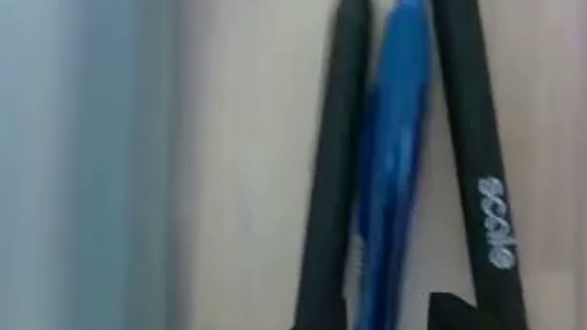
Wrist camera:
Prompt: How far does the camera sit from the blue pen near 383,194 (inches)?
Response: It's about 4.7 in away.

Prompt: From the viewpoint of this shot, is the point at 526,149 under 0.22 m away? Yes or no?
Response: Yes

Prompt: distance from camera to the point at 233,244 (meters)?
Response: About 0.139 m.

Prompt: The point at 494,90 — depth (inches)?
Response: Maybe 5.1 in.

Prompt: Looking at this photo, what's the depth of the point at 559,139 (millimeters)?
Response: Its depth is about 125 mm.

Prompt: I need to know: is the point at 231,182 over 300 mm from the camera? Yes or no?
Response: No

